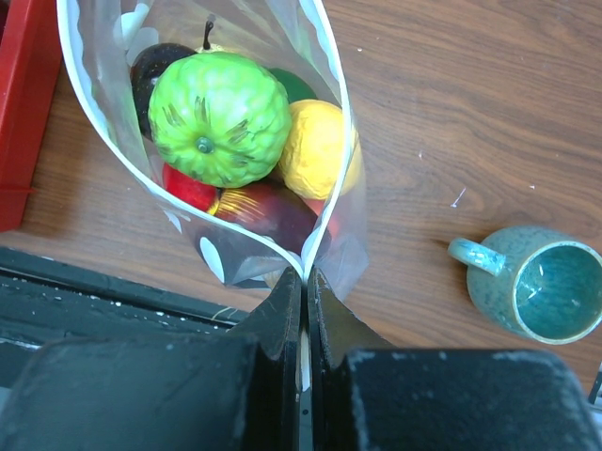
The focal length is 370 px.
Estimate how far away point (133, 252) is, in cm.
36.3
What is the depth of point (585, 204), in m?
0.40
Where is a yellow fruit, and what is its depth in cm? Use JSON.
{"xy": [310, 162], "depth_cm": 20.7}
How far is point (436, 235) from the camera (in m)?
0.39
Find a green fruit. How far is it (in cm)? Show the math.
Pixel: (220, 119)
Edge pixels: (155, 85), (281, 148)
Apparent span = sqrt((281 - 155)^2 + (148 - 85)^2) = 141 px
Actual span: about 6.8 cm
Depth = focal length * actual span / apparent span = 370 * 6.8 / 141 = 17.8 cm
